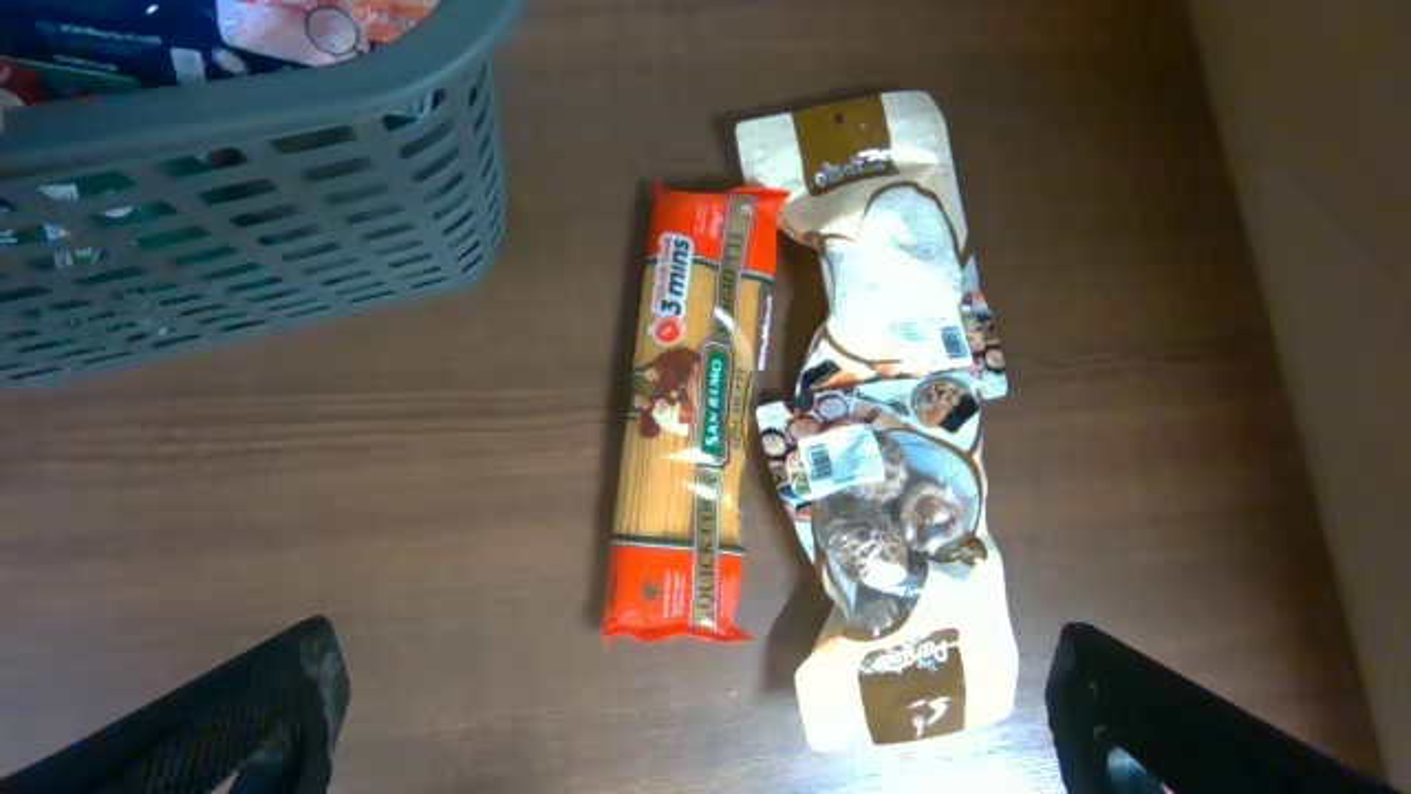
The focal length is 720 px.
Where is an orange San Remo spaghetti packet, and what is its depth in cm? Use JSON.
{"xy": [677, 552], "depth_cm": 42.7}
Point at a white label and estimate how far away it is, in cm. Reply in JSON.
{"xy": [841, 453], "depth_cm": 46.6}
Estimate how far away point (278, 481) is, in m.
0.445
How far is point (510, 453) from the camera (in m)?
0.465
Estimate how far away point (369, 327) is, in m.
0.469
